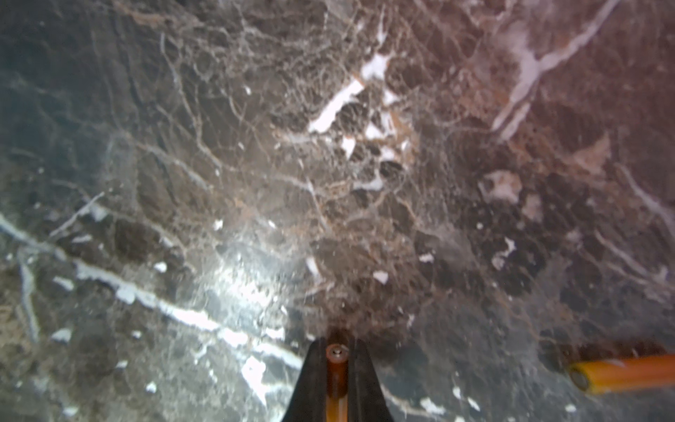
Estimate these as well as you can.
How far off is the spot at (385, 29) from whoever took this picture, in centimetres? 9.0cm.
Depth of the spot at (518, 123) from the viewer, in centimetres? 9.2cm.
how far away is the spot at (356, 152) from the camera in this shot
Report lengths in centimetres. 9.5cm.
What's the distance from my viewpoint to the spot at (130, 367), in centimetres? 10.8cm.
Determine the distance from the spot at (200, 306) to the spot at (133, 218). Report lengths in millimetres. 45mm.
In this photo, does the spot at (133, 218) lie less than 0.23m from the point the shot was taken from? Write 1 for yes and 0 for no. 1
